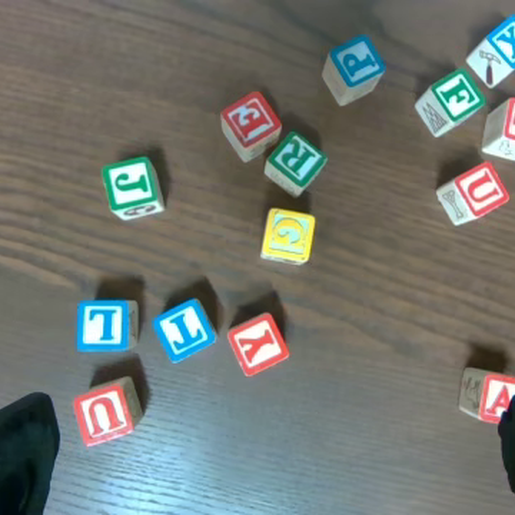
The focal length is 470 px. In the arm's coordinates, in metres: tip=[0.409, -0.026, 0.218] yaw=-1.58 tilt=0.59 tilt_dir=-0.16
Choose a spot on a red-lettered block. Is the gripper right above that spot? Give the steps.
Red-lettered block: pixel (258, 342)
Spot straight below the gripper: (241, 351)
Gap right in the image ~ 0.011 m
Gap up in the image ~ 0.005 m
Image right, in the arm's axes = (cos(yaw), sin(yaw)) = (cos(-1.58), sin(-1.58)) = (-0.009, -1.000)
Image up, in the arm's axes = (-sin(yaw), cos(yaw)) = (1.000, -0.009)
Move = gap right * image right + gap up * image up = 0.011 * (-0.009, -1.000) + 0.005 * (1.000, -0.009) = (0.005, -0.011) m
New position = tip + move = (0.409, -0.026) + (0.005, -0.011) = (0.414, -0.037) m
Length of the move = sqrt(0.005**2 + (-0.011)**2) = 0.012 m
Lined up (within 0.02 m)? 0.012 < 0.02, so yes
